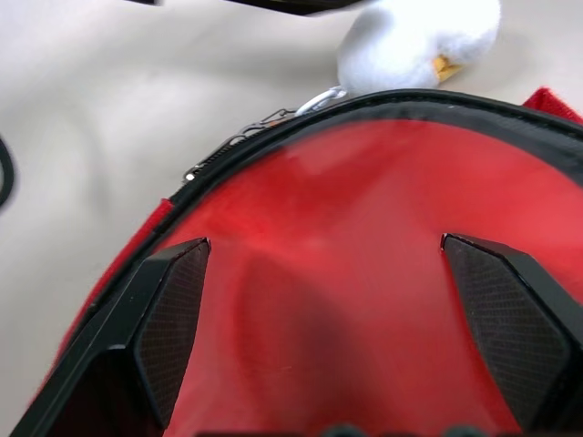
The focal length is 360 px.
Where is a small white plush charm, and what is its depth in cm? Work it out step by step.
Position in the image: (402, 43)
Edge pixels: (340, 48), (490, 48)
Span in pixels = 490 - 340 = 150 px
Real span ~ 6.6 cm
Depth = focal length * real span / span in pixels = 360 * 6.6 / 150 = 15.8 cm
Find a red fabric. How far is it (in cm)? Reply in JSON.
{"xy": [543, 100], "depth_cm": 14.1}
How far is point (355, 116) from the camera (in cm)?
13.8
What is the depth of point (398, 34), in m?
0.149
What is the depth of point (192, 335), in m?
0.082
